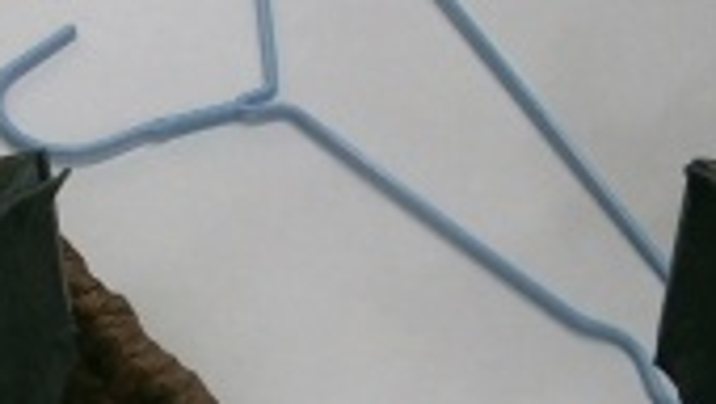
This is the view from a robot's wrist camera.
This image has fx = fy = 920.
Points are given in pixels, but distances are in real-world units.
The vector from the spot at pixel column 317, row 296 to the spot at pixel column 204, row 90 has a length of 9.3 centimeters.
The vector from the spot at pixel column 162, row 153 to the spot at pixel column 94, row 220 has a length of 3.7 centimeters.
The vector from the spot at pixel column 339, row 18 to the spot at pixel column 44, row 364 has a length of 29.5 centimeters.
